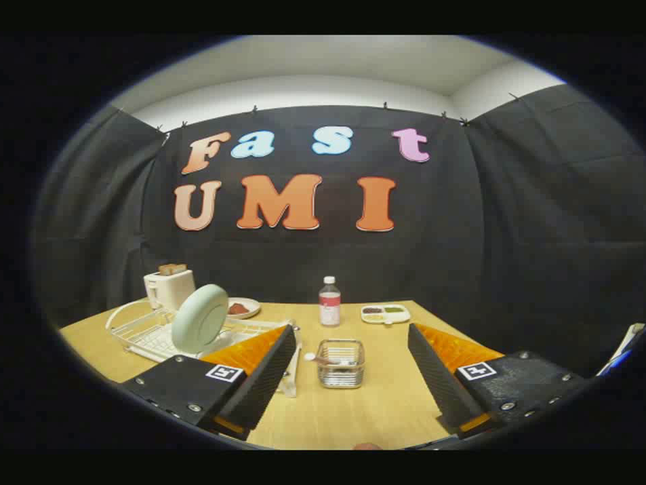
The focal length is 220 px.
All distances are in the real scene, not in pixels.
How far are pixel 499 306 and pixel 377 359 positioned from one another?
723mm

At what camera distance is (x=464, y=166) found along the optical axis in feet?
2.833

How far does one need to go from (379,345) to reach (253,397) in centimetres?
50.6

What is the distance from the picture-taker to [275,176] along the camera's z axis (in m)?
0.900

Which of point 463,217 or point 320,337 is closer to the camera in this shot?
point 320,337

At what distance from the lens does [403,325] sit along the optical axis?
0.604 metres

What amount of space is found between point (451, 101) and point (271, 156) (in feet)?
3.927

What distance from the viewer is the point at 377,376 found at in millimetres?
348

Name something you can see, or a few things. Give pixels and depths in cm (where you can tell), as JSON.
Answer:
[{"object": "divided sauce tray", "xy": [385, 313], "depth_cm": 70.5}, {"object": "table", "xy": [367, 406], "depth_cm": 25.6}, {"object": "white toaster", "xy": [169, 287], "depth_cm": 60.9}, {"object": "white cap", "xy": [329, 280], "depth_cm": 60.4}, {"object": "small wire basket", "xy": [341, 363]}, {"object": "white wire dish rack", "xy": [139, 330]}]

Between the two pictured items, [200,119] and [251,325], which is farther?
[200,119]

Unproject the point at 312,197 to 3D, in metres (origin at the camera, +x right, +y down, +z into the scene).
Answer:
(-0.046, -0.209, 0.888)

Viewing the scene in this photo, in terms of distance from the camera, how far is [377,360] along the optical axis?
413 mm

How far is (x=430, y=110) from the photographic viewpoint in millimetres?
945

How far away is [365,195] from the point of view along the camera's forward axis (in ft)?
2.886

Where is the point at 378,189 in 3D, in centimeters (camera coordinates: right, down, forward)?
(22.7, -25.4, 87.9)

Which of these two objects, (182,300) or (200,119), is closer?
(182,300)

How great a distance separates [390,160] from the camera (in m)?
0.884

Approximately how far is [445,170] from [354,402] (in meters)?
1.050
